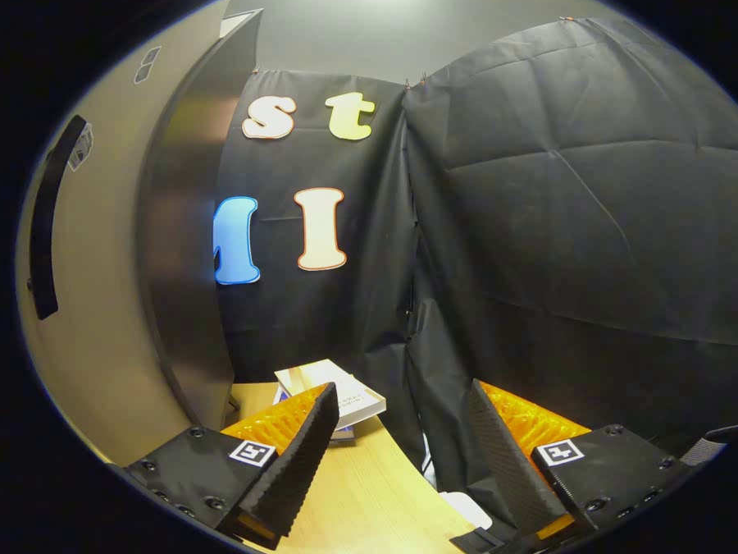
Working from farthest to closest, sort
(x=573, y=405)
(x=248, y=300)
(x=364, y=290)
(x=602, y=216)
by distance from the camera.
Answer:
(x=364, y=290)
(x=248, y=300)
(x=573, y=405)
(x=602, y=216)

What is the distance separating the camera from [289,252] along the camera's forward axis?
75.6 cm

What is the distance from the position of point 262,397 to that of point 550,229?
0.860m

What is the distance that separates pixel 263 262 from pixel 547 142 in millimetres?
788

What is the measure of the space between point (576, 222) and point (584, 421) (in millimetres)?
472

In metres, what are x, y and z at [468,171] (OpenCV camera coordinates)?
(0.238, -0.297, 0.566)

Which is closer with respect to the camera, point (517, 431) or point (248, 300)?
point (517, 431)

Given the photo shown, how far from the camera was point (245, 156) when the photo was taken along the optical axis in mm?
667

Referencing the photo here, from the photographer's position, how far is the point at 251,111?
64.0 centimetres

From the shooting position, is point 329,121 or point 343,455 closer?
point 343,455

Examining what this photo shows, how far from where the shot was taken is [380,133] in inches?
32.98

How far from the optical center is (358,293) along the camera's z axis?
88.2 cm

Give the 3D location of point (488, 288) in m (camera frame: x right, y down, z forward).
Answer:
(0.288, 0.032, 0.588)

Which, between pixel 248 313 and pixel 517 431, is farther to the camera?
pixel 248 313

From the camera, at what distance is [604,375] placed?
30.2 cm

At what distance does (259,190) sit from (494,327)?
783 mm

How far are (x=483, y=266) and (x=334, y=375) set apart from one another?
481 mm

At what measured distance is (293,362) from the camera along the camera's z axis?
78.4 centimetres

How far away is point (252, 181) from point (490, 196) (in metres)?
0.663

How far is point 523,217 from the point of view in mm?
451

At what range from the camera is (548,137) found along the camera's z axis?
353mm

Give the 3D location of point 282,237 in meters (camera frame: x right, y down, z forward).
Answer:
(-0.260, -0.131, 0.744)

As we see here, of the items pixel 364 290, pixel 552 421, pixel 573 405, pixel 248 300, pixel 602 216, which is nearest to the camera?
pixel 552 421
